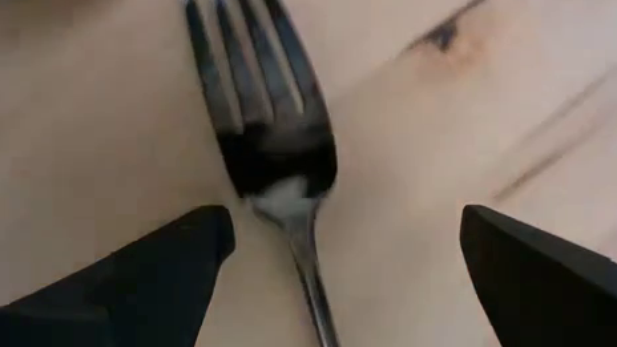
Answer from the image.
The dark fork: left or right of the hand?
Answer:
left
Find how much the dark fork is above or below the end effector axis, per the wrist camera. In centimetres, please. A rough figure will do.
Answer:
3 up
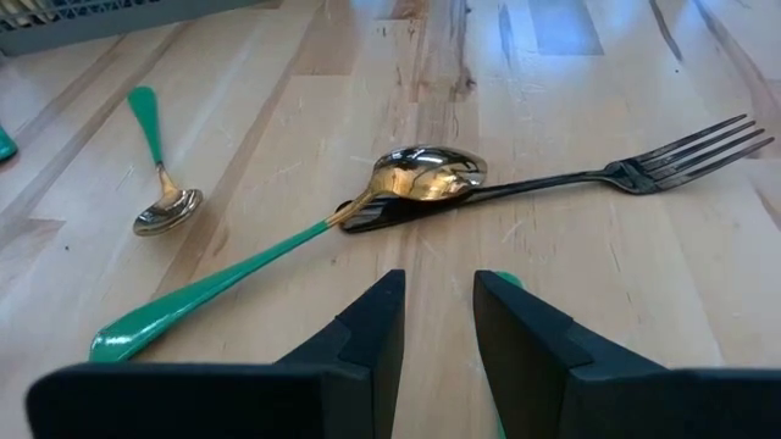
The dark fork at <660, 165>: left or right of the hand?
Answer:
right
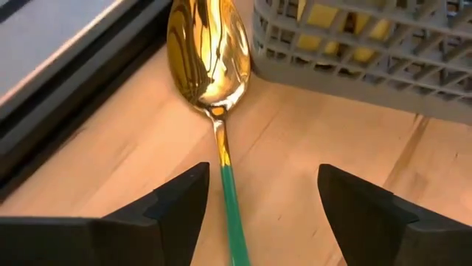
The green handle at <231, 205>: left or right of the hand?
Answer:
left
